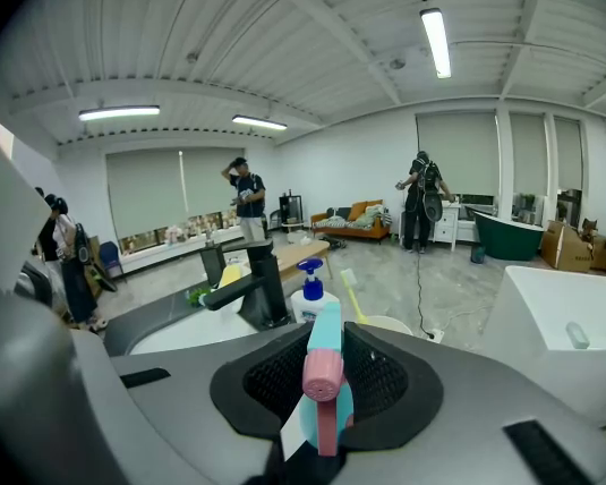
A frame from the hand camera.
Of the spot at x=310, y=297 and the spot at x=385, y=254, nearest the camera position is the spot at x=310, y=297.
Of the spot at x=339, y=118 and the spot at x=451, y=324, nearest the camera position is the spot at x=451, y=324.
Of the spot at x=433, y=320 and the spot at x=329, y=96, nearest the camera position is the spot at x=433, y=320.
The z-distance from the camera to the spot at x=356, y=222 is 3.26 m.
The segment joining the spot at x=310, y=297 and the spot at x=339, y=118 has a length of 4.27 m.
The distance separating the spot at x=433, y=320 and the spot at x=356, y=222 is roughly 2.43 m.
